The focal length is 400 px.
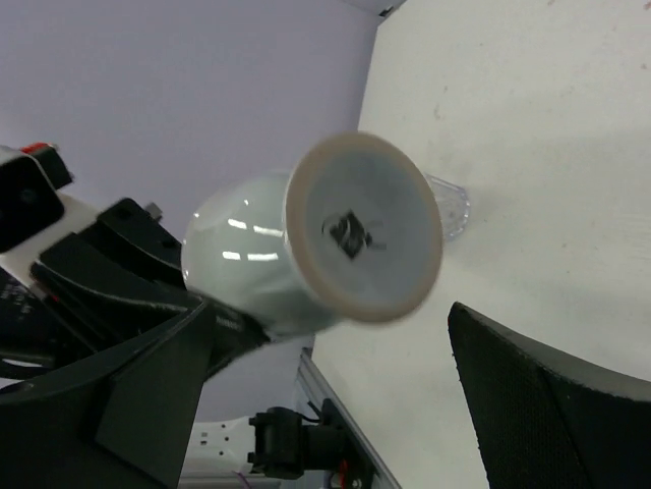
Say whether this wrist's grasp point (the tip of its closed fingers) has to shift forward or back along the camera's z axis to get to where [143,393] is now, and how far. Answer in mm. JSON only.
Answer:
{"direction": "back", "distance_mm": 59}

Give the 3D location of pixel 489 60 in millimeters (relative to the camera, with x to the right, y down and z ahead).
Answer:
(176, -214, 446)

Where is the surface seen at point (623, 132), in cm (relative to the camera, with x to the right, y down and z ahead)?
(21.0, -8.5, 28.7)

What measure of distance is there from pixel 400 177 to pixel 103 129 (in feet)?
2.418

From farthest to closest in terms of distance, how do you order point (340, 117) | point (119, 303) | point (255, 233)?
point (340, 117) → point (119, 303) → point (255, 233)

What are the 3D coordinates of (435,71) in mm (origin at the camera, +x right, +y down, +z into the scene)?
(142, -249, 554)

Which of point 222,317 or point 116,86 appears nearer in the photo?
point 222,317

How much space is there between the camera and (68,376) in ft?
0.245

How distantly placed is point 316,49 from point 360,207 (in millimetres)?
776

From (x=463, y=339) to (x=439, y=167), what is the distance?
40.7 cm

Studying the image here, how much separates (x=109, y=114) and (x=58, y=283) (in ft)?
2.086

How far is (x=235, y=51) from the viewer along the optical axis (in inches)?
29.84

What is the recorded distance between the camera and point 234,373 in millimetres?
848

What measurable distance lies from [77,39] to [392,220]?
786mm

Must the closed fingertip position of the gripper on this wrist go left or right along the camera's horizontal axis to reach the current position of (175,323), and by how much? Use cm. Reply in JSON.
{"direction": "left", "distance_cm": 4.3}

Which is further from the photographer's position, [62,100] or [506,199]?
[62,100]

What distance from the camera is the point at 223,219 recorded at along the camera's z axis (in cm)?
16.0

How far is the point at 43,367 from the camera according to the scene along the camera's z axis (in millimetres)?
234

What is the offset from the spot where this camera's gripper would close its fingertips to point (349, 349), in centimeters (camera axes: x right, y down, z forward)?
(2.8, 14.8, 52.3)

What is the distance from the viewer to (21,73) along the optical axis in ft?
2.154

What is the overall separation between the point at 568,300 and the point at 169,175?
685 millimetres

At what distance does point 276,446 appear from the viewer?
548 millimetres

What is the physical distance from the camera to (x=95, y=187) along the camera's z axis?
0.714 metres

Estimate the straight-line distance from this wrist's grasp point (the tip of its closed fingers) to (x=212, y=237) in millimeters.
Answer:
55

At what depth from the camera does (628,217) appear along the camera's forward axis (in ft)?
0.899

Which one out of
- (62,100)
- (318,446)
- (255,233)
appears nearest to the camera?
(255,233)
